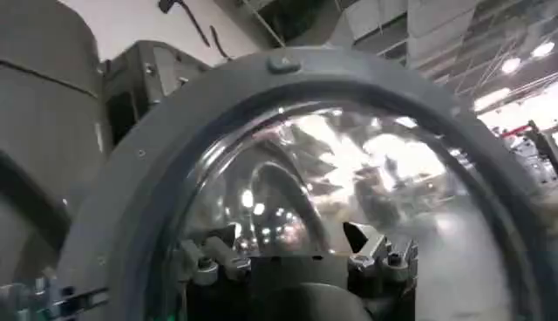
- i need the depth for the point at (18, 46)
Answer in a sentence.
- It's about 29.1cm away.
- The point at (56, 36) and the point at (327, 31): which is further from the camera? Tell me briefly.
- the point at (327, 31)
- Determine whether the point at (147, 78) or the point at (78, 176) is closer to the camera. Tell me briefly.
- Looks like the point at (78, 176).
- how far away is the point at (32, 134) from the camera in this shot
Answer in a sentence.
- I'd estimate 27.2cm.
- i need the depth for the point at (73, 72)
Tell me briefly.
- Roughly 33.2cm.
- What distance separates the point at (73, 72) from the point at (56, 36)? Tell me briefly.
- Around 4.6cm.
